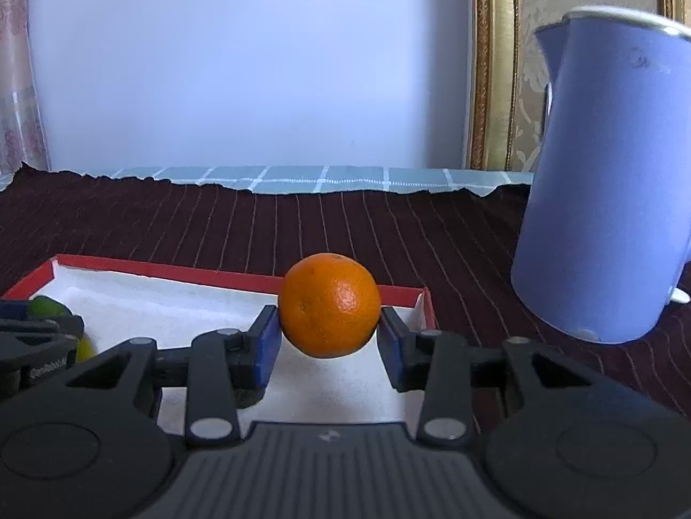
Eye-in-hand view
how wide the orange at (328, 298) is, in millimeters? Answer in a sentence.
The real-world width of the orange at (328, 298) is close to 34mm.

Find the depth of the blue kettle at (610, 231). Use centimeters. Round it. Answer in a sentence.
Looking through the camera, the blue kettle at (610, 231) is about 21cm away.

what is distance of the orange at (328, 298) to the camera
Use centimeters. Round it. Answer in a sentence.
Along the camera's viewing axis, the orange at (328, 298) is 13cm out.

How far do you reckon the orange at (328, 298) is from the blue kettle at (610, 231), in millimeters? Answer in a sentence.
A string stretched from the orange at (328, 298) to the blue kettle at (610, 231) would measure 205mm.

